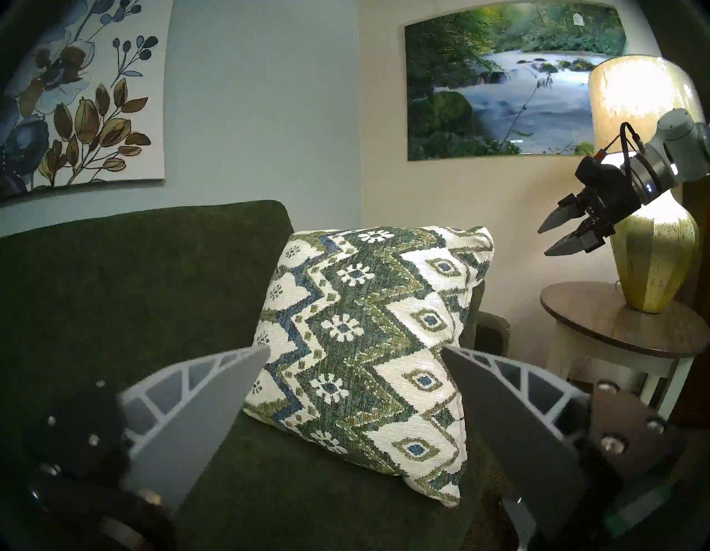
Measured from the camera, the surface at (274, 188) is 1.22 metres away.
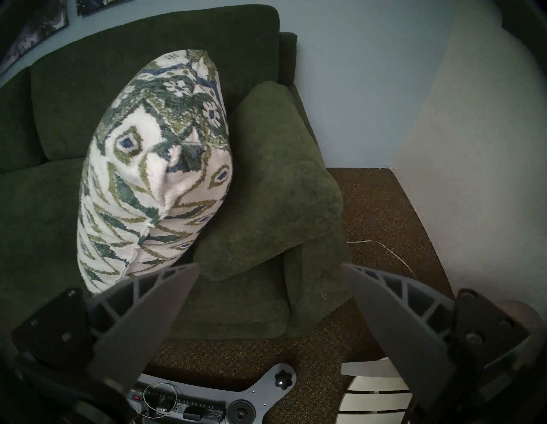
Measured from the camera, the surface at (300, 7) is 0.72 metres away.
